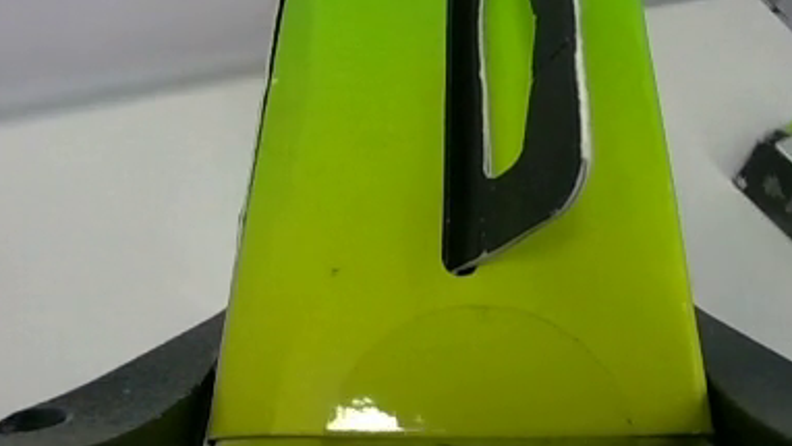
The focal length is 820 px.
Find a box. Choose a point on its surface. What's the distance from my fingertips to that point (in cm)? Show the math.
Where the fingertips would meet: pixel (457, 267), depth ≈ 14.9 cm
Box: pixel (461, 388), depth ≈ 8.3 cm
Forward = object depth - fingertip depth = 8.3 - 14.9 = -6.6 cm
Right of the fingertips ≈ 0.1 cm
Down from the fingertips ≈ 0.4 cm
Distance = √(forward² + right² + down²) = √((-6.6)² + 0.1² + 0.4²) = 6.6 cm
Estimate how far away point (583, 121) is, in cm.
9.0
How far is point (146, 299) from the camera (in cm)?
49.5
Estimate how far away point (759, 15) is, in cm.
82.5
